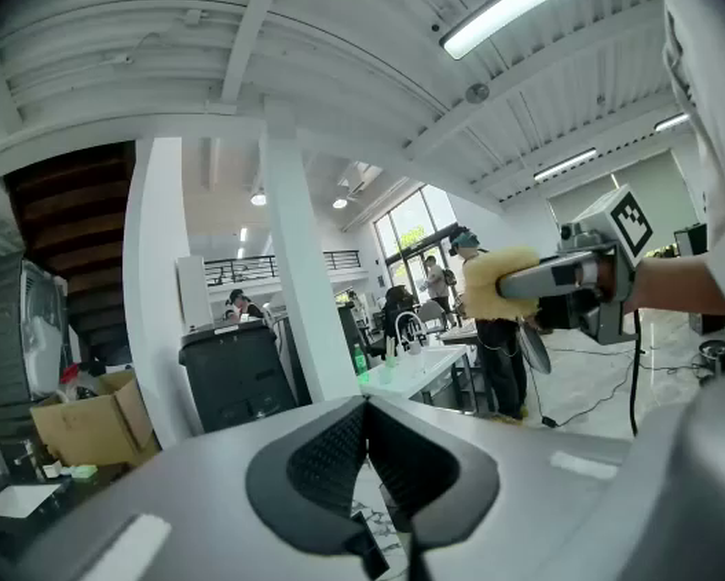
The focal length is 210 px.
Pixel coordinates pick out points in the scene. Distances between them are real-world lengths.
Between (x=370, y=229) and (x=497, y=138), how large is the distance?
18.531ft

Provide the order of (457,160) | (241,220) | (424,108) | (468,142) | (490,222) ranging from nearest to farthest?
(424,108), (468,142), (457,160), (490,222), (241,220)

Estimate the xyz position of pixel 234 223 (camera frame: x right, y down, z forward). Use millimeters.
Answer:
(-3576, -1883, 5202)

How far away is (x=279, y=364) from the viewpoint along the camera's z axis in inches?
47.27

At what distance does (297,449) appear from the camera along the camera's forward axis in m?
0.064

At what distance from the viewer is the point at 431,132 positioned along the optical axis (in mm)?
1868

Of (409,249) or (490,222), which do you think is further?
(409,249)

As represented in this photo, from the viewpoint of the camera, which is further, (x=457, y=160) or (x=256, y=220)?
(x=256, y=220)

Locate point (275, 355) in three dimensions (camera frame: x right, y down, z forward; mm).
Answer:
(-537, 400, 1197)

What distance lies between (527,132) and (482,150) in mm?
747

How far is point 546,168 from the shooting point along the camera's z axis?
8.904 ft

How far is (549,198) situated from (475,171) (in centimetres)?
266.5

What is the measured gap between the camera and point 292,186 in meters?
1.135

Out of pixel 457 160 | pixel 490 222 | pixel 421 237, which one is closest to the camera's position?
pixel 457 160

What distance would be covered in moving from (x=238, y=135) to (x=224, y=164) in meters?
3.726

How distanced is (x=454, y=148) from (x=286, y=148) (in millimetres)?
2212

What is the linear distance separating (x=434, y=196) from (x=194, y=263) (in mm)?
6267

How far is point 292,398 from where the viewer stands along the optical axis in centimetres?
116.3

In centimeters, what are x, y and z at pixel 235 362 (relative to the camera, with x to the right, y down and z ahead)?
(-70.7, 39.7, 102.1)

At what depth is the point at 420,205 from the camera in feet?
20.715

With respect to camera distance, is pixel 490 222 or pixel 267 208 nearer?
pixel 267 208

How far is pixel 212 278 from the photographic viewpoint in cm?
553.9

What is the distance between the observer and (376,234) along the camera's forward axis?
7.586m
